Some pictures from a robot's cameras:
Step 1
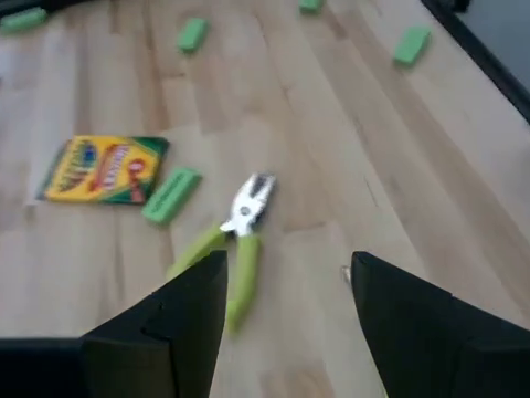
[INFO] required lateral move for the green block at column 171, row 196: left
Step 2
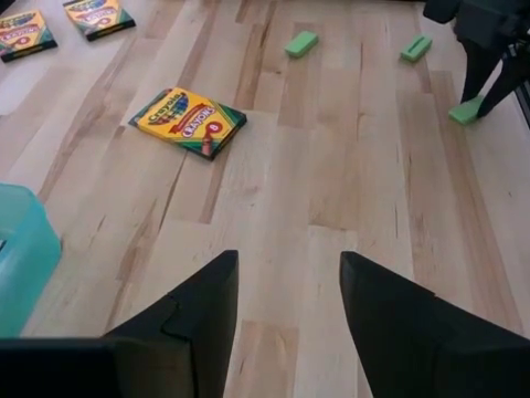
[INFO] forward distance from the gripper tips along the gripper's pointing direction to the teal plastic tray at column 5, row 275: 4.6 in
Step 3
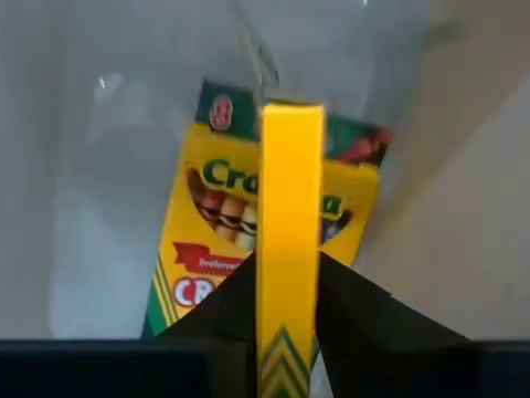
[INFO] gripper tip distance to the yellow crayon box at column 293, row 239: 1.8 in
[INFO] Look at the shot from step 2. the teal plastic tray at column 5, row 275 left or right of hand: left
